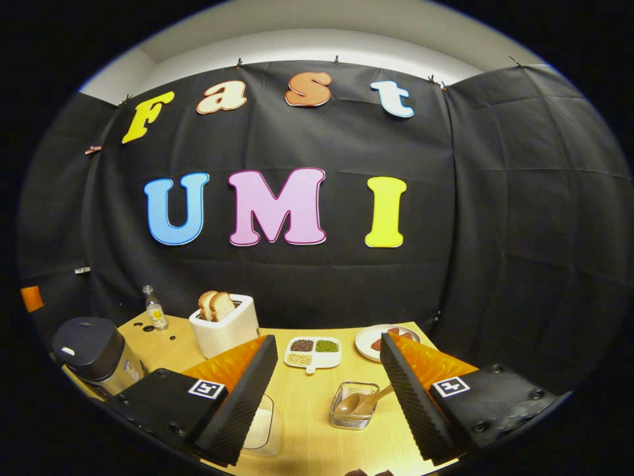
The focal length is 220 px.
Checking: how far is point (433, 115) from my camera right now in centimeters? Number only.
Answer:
79.0
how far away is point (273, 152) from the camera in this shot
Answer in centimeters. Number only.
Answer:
70.4
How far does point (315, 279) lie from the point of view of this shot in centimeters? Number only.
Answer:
77.8
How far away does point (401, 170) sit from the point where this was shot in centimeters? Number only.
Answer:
78.8
